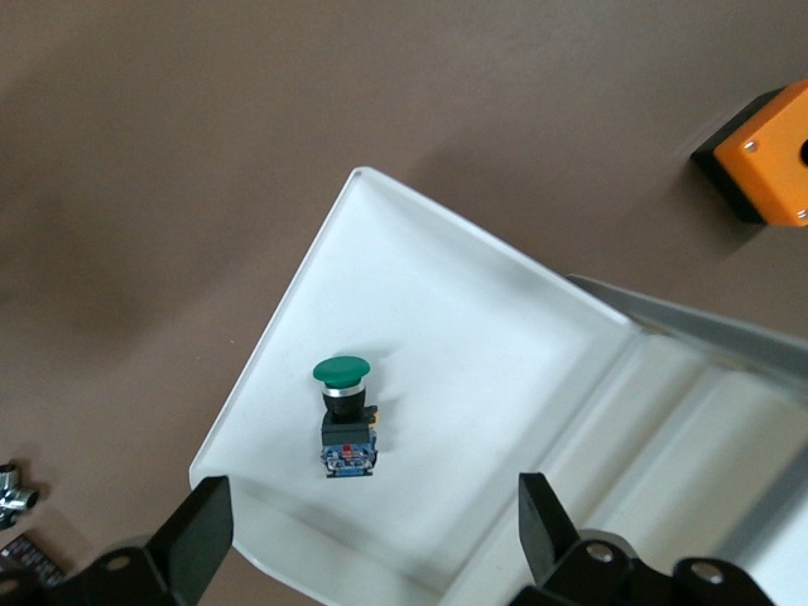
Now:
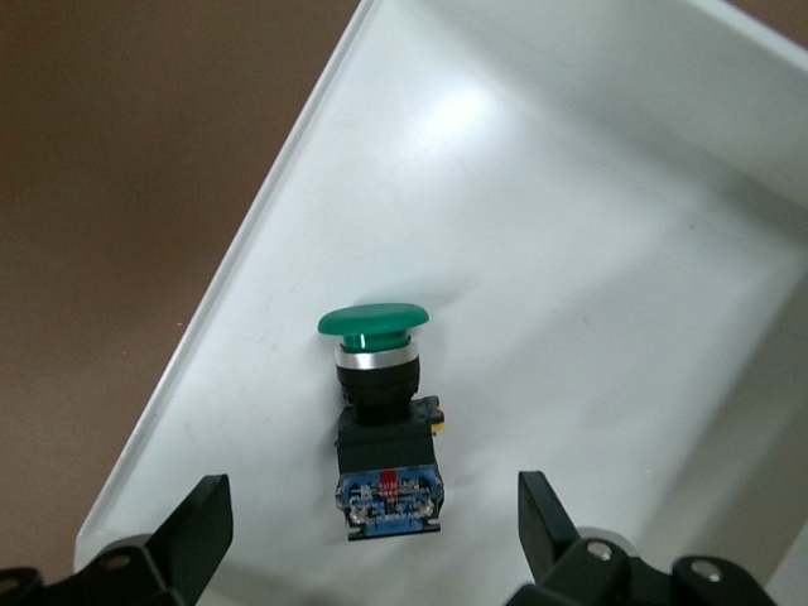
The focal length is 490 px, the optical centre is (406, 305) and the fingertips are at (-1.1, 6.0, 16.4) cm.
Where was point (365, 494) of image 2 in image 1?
[335, 456]
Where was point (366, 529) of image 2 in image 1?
[336, 472]
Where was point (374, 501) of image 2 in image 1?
[339, 459]
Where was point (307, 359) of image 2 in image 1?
[308, 382]
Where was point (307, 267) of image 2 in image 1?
[309, 334]
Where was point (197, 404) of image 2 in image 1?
[249, 404]
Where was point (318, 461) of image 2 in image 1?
[313, 436]
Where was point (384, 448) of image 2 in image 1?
[344, 434]
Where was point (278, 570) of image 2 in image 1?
[292, 490]
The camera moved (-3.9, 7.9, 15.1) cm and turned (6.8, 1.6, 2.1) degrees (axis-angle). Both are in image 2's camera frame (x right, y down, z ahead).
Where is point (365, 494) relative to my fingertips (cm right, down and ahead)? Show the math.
In image 1: (335, 456)
Lens distortion: small
With the camera's turn undone = (335, 456) rotated by (-6.8, -1.6, -2.1) degrees = (324, 526)
Disparity in x = 324 - 365 = -41 px
Pixels from centre = 324 - 406 = -82 px
Depth = (focal length * move right - pixels from centre * move ahead) / disparity = (490 * (-3.9) - (-82) * 15.1) / (-41) = (-1911 - (-1238.2)) / (-41) = -672.8 / (-41) = 16.4 cm
Right of the camera = (x - centre x) * depth / focal length = (365 - 406) * 16.4 / 490 = -1.4 cm
Down from the camera = (y - centre y) * depth / focal length = (494 - 305) * 16.4 / 490 = 6.3 cm
Offset = (right, down, depth) - fingertips = (-1.4, 6.3, 16.4) - (-1.1, 6.0, 16.4) = (-0.3, 0.3, 0.0) cm
Between the fingers? yes
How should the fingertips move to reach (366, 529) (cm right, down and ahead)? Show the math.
In image 1: (336, 472)
Lens distortion: small
With the camera's turn undone = (336, 472) rotated by (-6.8, -1.6, -2.1) degrees = (326, 544)
Disparity in x = 326 - 366 = -40 px
Pixels from centre = 326 - 406 = -80 px
Depth = (focal length * move right - pixels from centre * move ahead) / disparity = (490 * (-3.9) - (-80) * 15.1) / (-40) = (-1911 - (-1208)) / (-40) = -703 / (-40) = 17.6 cm
Right of the camera = (x - centre x) * depth / focal length = (366 - 406) * 17.6 / 490 = -1.4 cm
Down from the camera = (y - centre y) * depth / focal length = (529 - 305) * 17.6 / 490 = 8.0 cm
Offset = (right, down, depth) - fingertips = (-1.4, 8.0, 17.6) - (-1.1, 6.0, 16.4) = (-0.3, 2.0, 1.2) cm
Between the fingers? no
